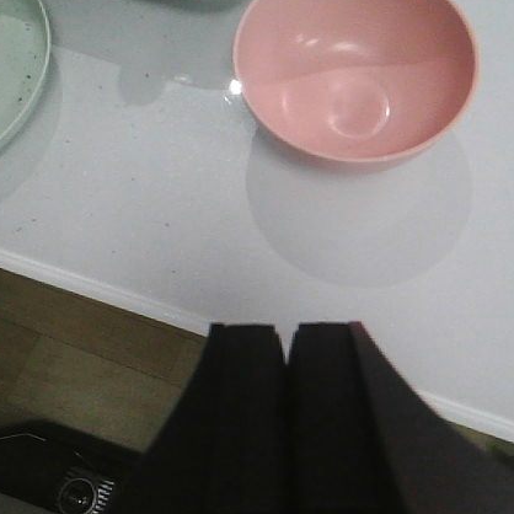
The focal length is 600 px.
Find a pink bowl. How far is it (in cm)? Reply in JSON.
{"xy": [354, 54], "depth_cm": 37.9}
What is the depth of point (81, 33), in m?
0.408
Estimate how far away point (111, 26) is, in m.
0.411
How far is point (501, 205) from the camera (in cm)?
36.2
